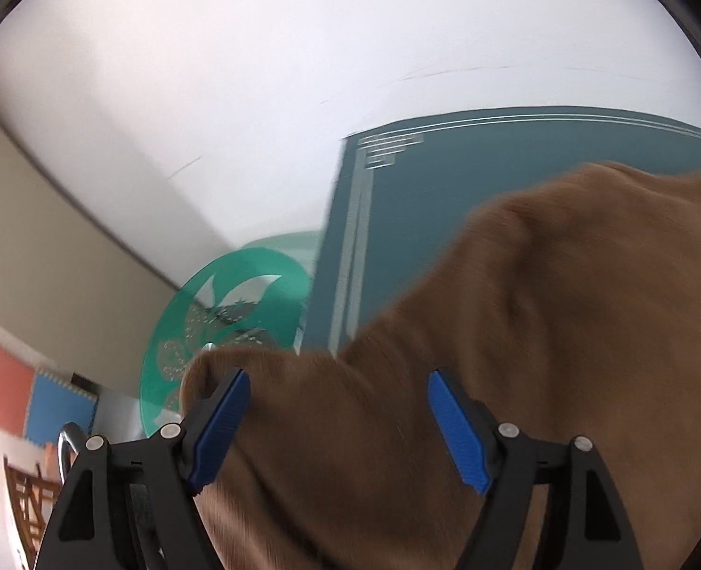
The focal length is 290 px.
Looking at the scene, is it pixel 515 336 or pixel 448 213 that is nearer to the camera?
pixel 515 336

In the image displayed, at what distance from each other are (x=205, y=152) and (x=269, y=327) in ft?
1.042

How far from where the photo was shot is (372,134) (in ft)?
1.081

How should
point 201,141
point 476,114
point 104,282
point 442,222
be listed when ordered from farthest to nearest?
point 104,282, point 201,141, point 476,114, point 442,222

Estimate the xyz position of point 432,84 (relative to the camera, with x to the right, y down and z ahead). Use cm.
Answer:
(10.6, -25.5, 29.2)

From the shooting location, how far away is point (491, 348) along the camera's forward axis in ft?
0.420

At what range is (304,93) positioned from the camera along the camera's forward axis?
327mm

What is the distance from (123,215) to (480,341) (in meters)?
0.771

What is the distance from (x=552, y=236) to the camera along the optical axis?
148 millimetres

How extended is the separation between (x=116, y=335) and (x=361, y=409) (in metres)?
0.760

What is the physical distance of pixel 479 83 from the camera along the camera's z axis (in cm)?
27.4

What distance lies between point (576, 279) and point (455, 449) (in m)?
0.125

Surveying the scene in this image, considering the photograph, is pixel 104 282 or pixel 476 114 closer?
pixel 476 114

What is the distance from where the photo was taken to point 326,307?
0.196 meters

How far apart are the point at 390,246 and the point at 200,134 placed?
39.3 centimetres

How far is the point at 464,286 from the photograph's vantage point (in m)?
0.147

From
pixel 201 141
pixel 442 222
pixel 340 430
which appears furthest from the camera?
pixel 201 141

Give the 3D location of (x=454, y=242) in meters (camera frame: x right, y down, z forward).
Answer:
(0.060, -0.024, 0.158)

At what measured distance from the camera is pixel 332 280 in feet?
0.685

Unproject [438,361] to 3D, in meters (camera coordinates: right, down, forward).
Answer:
(0.045, 0.038, 0.138)

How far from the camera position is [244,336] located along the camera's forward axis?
1.393ft

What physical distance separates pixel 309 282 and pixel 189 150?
319mm

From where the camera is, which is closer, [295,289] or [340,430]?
[340,430]
